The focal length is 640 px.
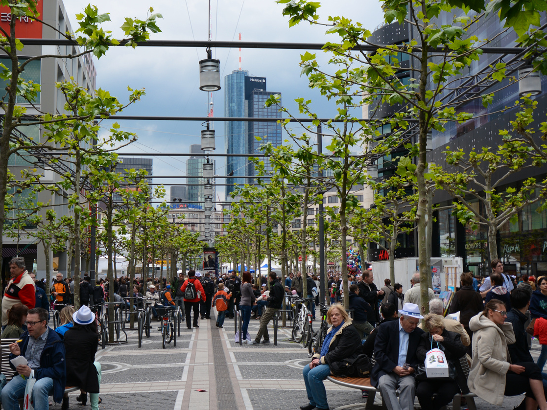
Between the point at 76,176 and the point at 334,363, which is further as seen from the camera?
the point at 76,176

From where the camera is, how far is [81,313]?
25.8 ft

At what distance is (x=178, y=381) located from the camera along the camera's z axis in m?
10.8

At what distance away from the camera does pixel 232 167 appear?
53.0 metres

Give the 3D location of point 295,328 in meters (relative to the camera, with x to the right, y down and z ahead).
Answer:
(0.58, 3.39, 17.62)

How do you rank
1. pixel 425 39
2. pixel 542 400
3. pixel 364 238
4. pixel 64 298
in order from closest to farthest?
pixel 542 400 → pixel 425 39 → pixel 64 298 → pixel 364 238

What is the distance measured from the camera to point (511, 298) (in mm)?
8259

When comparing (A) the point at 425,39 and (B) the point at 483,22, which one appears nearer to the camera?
(A) the point at 425,39

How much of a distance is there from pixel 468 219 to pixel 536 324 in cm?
1363

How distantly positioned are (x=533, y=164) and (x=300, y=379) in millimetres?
10721

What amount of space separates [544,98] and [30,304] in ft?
84.5

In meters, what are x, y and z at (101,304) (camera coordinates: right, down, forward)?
(-4.85, 2.81, 17.75)

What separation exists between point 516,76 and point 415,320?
1024 centimetres

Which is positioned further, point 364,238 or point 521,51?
point 364,238

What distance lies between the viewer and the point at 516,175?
31555 millimetres

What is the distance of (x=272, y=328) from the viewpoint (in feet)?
72.4

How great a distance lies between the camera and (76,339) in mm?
7877

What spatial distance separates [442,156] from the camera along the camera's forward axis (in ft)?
134

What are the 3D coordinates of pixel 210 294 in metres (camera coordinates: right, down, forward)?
(-2.69, 3.80, 27.00)

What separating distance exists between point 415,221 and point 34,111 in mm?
32964

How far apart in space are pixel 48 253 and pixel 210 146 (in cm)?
2898

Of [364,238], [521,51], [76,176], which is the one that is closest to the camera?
[521,51]

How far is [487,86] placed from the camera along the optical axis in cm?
1177
